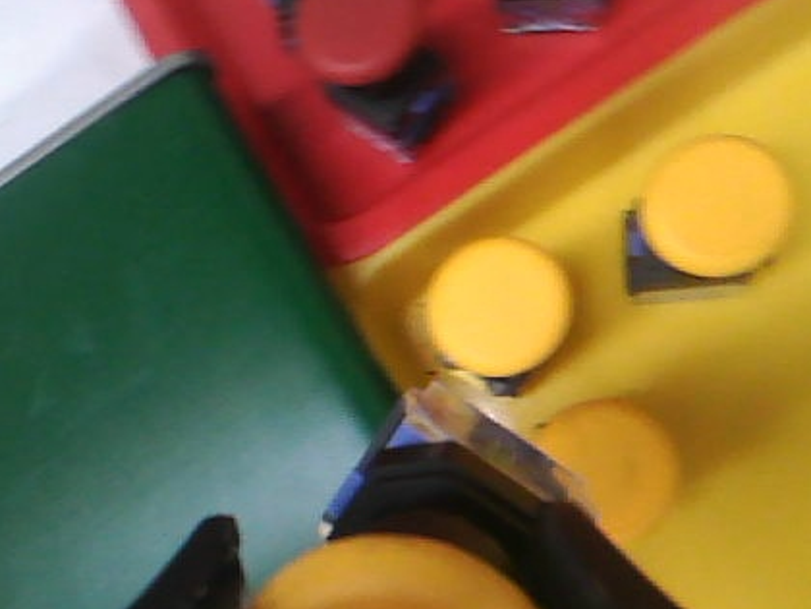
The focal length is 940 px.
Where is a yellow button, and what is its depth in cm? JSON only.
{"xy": [719, 202], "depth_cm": 24.5}
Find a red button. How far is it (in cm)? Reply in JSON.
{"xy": [358, 14], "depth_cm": 26.7}
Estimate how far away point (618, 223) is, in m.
0.32
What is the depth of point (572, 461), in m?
0.27
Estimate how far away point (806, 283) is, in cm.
30.9
